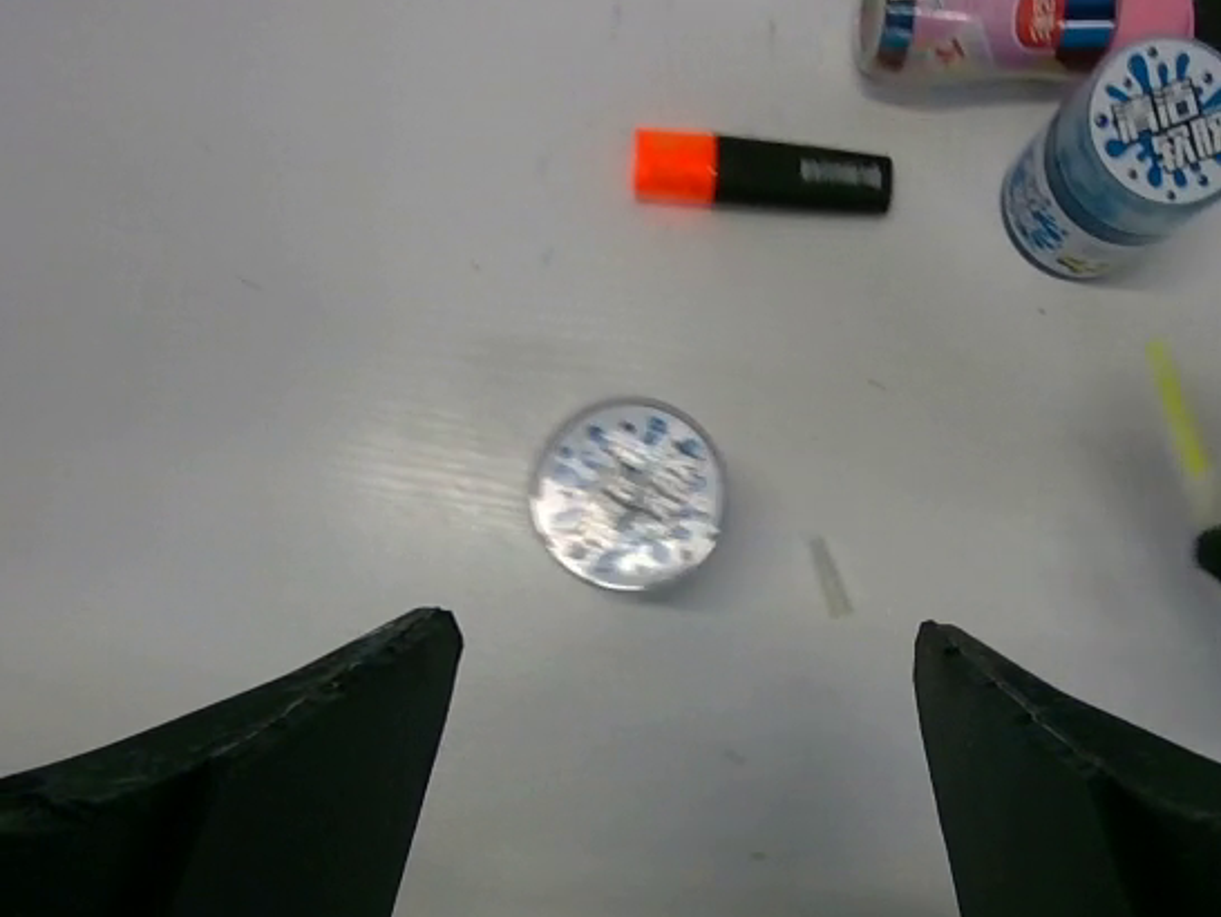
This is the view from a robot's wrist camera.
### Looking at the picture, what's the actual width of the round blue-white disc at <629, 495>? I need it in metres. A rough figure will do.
~0.06 metres.

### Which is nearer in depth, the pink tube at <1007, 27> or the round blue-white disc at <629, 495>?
The round blue-white disc.

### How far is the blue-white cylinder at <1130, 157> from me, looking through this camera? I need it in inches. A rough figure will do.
~12 inches.

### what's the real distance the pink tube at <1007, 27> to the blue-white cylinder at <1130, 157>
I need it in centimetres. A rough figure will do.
~8 centimetres.

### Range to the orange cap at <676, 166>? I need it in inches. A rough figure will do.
~13 inches.

